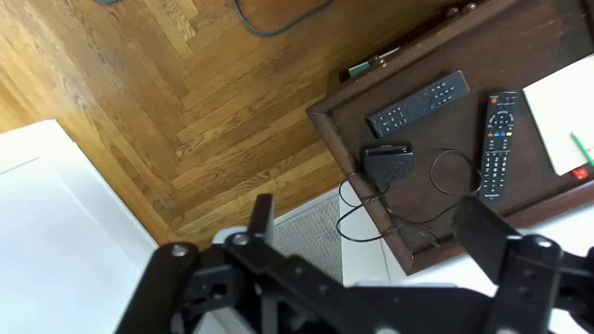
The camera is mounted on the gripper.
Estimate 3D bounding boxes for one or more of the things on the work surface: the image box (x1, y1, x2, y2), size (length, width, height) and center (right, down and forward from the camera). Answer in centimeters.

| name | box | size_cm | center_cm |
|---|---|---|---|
| black remote control | [366, 71, 470, 138] | [17.6, 4.5, 2.6] | [21.4, -11.2, 61.4] |
| black electronic device | [362, 145, 413, 184] | [9.0, 6.6, 3.9] | [17.2, -1.0, 65.5] |

